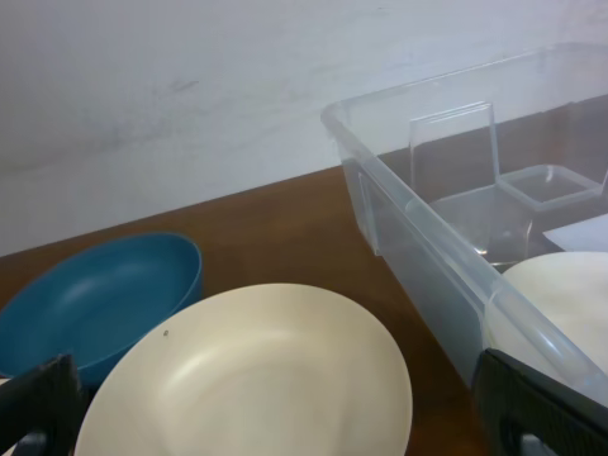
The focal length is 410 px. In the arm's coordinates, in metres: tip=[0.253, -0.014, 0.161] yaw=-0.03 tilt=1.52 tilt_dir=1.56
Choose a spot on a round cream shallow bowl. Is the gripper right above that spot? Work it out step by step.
Round cream shallow bowl: pixel (267, 375)
Going straight down, the gripper lands: below the image
Error right in the image: about -0.049 m
Error up in the image: about 0.152 m
Image right, in the arm's axes = (cos(yaw), sin(yaw)) = (cos(-0.03), sin(-0.03)) = (1.000, -0.030)
Image up, in the arm's axes = (-sin(yaw), cos(yaw)) = (0.030, 1.000)
Move = error right * image right + error up * image up = -0.049 * (1.000, -0.030) + 0.152 * (0.030, 1.000) = (-0.044, 0.153) m
Goal = tip + move = (0.253, -0.014) + (-0.044, 0.153) = (0.209, 0.139) m
Distance to move = sqrt((-0.044)^2 + 0.153^2) = 0.159 m
Lined up (within 0.02 m)? 0.159 >= 0.02, so no
